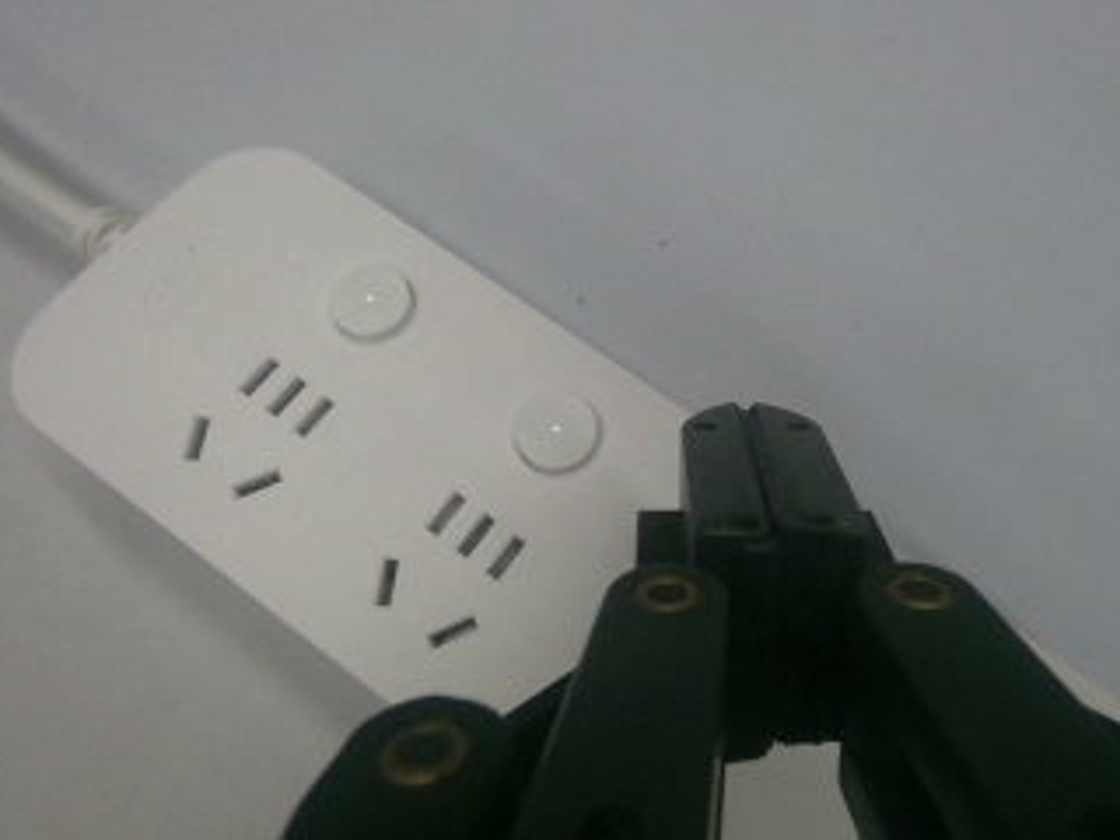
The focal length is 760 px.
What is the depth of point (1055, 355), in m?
0.17
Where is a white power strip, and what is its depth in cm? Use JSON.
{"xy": [337, 474], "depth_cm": 12.5}
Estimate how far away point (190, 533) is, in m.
0.12
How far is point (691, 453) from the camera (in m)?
0.09
